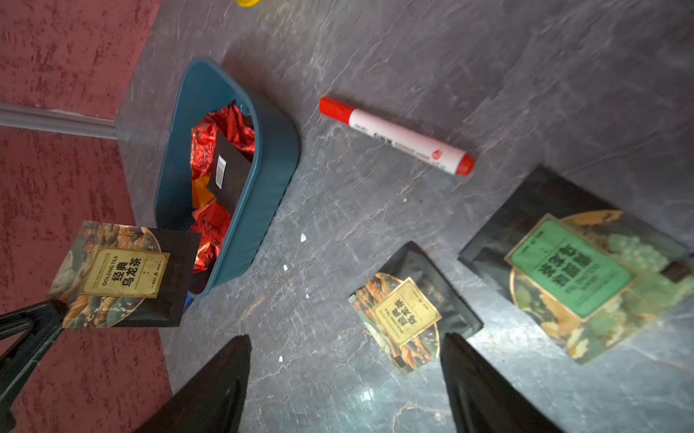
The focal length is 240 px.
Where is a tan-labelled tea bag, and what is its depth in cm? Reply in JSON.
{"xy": [123, 274], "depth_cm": 19.8}
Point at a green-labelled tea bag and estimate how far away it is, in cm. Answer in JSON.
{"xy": [574, 266], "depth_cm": 14.7}
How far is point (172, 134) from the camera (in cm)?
30.1
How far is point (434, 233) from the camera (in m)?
0.197
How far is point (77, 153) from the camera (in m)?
0.600
